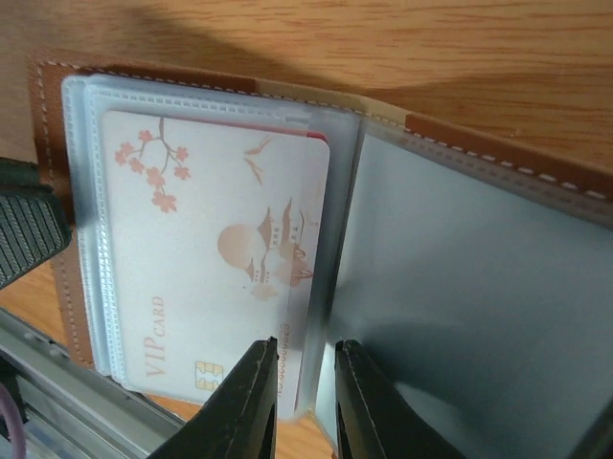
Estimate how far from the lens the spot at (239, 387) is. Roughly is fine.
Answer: ~7 cm
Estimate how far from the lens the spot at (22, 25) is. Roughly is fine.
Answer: ~14 cm
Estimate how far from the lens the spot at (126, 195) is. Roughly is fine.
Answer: ~9 cm
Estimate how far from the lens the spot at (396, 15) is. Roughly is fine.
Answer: ~8 cm
